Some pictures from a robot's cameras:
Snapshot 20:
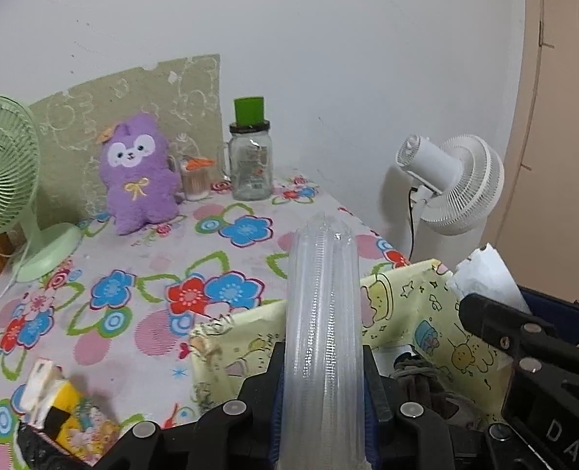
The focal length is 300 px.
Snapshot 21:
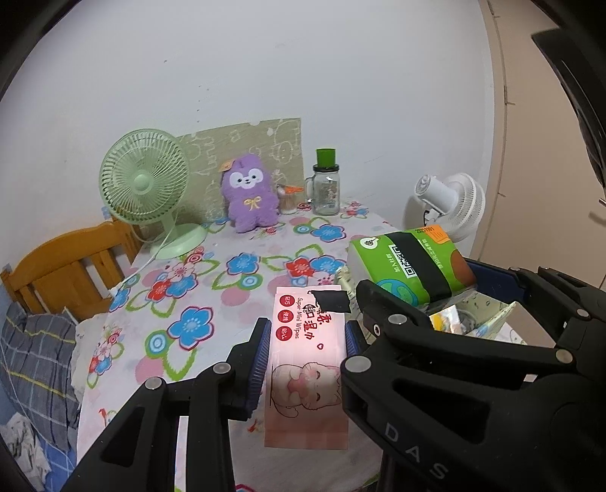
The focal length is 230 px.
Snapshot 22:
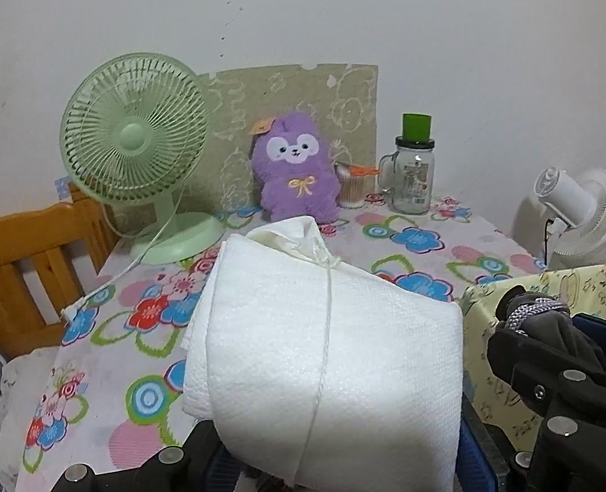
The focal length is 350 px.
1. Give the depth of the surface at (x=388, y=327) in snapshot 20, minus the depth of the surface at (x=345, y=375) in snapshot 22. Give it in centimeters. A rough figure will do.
15 cm.
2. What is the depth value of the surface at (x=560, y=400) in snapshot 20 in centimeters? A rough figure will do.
4 cm.
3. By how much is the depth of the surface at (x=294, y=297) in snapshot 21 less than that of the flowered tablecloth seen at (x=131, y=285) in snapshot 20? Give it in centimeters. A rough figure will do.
23 cm.
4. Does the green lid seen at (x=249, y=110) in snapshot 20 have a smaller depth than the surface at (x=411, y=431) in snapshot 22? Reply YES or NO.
NO.
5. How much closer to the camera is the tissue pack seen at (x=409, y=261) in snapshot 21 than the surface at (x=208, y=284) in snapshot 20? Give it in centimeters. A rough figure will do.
23 cm.
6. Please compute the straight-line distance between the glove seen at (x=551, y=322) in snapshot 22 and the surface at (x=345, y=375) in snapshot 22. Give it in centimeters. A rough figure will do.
8 cm.
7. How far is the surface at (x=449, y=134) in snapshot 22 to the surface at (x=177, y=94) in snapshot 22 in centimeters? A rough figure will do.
59 cm.
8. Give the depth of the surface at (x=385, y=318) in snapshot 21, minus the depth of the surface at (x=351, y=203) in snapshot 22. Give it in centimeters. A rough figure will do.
-57 cm.
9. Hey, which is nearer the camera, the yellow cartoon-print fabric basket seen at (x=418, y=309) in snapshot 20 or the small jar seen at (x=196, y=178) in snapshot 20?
The yellow cartoon-print fabric basket.
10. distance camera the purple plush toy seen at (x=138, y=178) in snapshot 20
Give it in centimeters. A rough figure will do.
46 cm.
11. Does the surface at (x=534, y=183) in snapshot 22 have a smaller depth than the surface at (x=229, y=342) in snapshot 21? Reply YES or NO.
NO.
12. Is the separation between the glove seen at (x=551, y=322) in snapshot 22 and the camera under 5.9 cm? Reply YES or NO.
NO.
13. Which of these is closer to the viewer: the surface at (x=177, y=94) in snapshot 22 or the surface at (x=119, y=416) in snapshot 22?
The surface at (x=119, y=416) in snapshot 22.
